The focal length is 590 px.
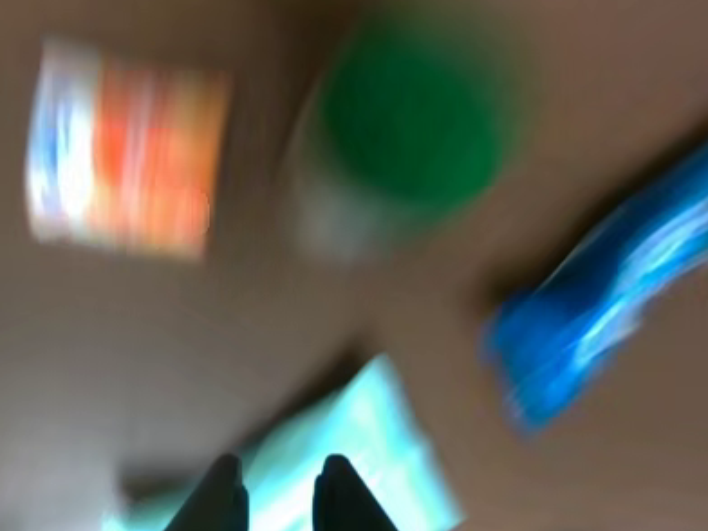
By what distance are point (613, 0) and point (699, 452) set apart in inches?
9.82

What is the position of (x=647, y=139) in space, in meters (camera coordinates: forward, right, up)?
(0.343, 0.158, 0.068)

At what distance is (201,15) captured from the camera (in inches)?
10.90

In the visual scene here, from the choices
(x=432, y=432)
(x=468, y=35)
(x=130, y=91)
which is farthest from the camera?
(x=468, y=35)

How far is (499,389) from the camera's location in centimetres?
30.4

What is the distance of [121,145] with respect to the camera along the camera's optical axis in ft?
0.787

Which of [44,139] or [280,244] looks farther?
[280,244]

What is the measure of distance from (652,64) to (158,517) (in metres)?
0.350

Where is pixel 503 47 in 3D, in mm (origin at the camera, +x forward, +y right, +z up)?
(322, 76, 114)

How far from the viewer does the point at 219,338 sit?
264mm

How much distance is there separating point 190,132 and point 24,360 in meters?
0.126

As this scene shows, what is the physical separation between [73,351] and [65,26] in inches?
5.88

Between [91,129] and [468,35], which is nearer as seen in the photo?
[91,129]

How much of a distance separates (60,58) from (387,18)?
16.1 centimetres

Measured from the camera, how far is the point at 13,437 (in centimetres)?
23.3

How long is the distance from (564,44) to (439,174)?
0.172 metres

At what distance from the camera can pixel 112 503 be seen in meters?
0.243

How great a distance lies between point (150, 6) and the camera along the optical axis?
0.270 meters

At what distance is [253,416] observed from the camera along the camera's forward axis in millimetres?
266

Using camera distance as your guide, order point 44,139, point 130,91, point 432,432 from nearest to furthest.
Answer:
point 44,139 < point 130,91 < point 432,432

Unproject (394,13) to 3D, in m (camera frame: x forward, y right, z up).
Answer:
(0.307, 0.019, 0.128)

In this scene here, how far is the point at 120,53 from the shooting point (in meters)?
0.263
